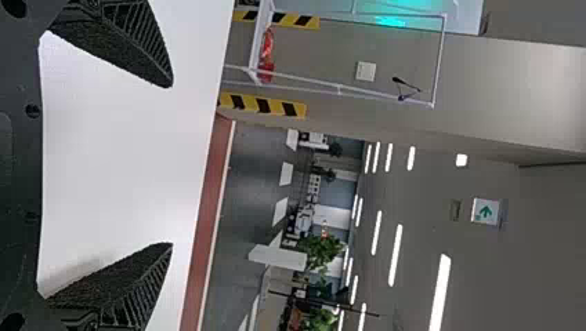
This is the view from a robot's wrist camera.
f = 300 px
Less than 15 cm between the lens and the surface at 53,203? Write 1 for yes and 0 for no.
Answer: 0
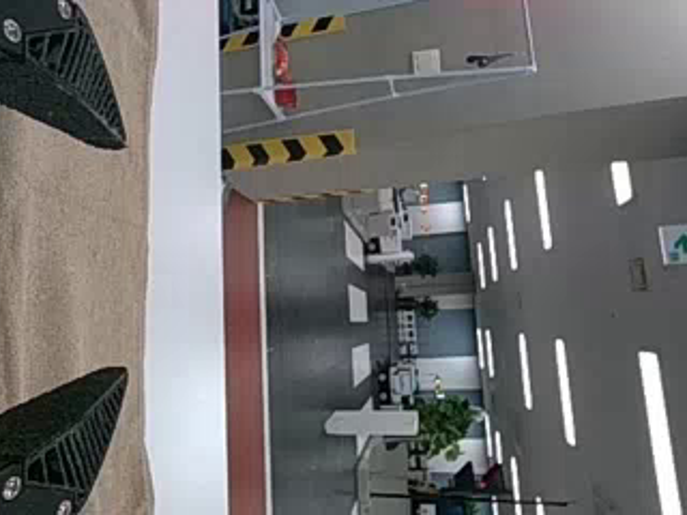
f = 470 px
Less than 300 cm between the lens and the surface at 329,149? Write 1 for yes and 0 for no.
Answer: 1
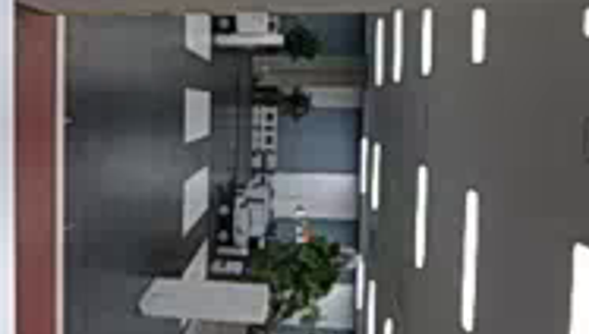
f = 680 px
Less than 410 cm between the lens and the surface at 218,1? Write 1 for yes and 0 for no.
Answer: 1
